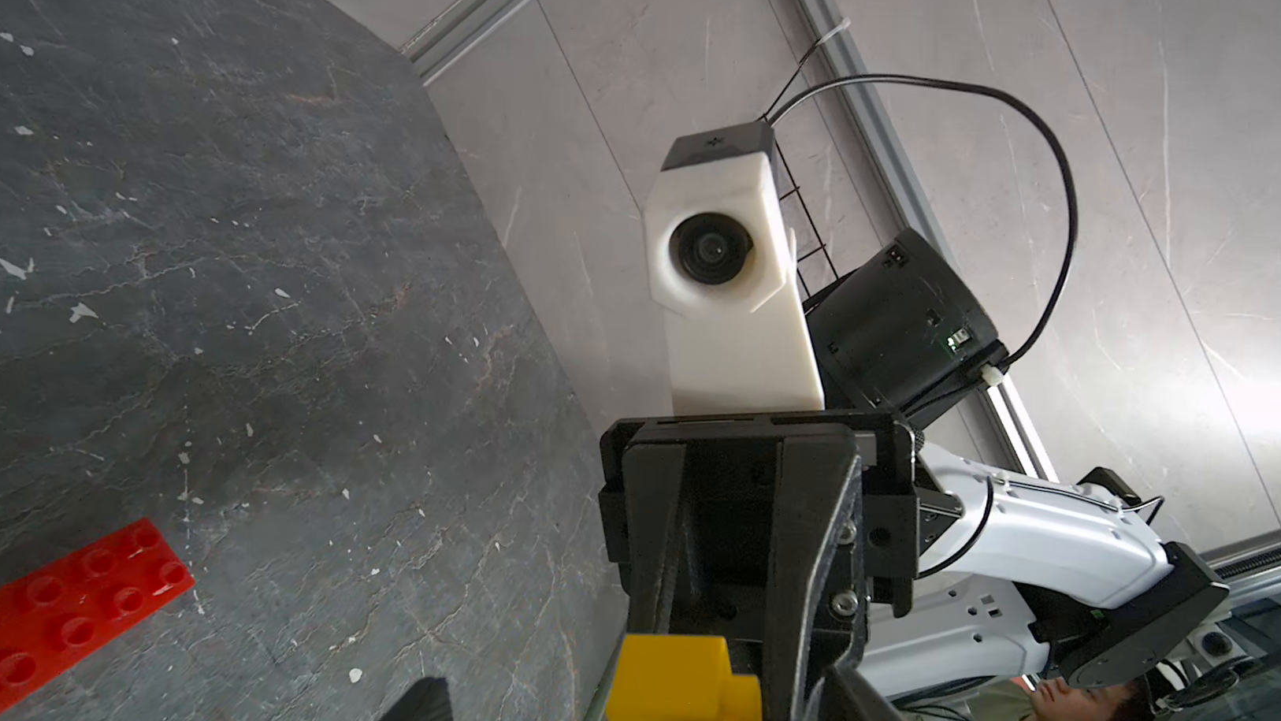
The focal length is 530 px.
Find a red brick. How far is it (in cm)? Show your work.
Location: (55, 605)
Edge pixels: (21, 578), (74, 665)
Span in pixels = sqrt((74 - 21)**2 + (665 - 578)**2) = 102 px
True span ~ 3.1 cm
Distance = focal length * true span / span in pixels = 530 * 3.1 / 102 = 16.1 cm
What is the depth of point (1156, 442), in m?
0.61
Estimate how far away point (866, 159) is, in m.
0.65
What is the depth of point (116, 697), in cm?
19.3
